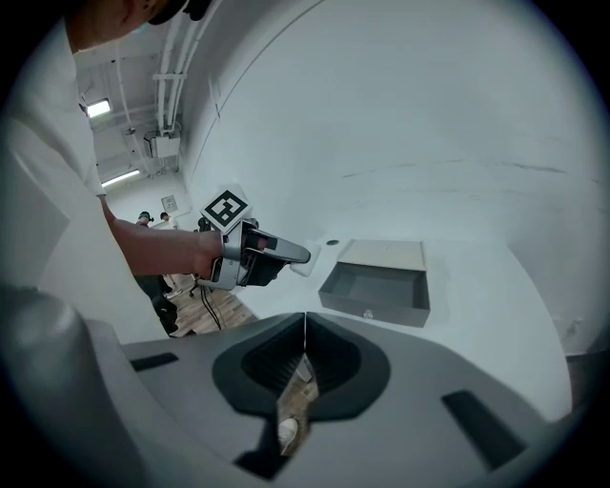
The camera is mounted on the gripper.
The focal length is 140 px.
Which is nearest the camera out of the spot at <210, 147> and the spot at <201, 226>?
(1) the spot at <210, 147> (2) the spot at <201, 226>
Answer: 1
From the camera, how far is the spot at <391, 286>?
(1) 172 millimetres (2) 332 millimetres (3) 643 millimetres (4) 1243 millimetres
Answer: 2
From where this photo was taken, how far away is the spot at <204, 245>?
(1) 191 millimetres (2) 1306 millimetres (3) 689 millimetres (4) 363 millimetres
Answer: 1
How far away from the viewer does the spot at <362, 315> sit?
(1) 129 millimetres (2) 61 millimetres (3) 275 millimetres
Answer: 3
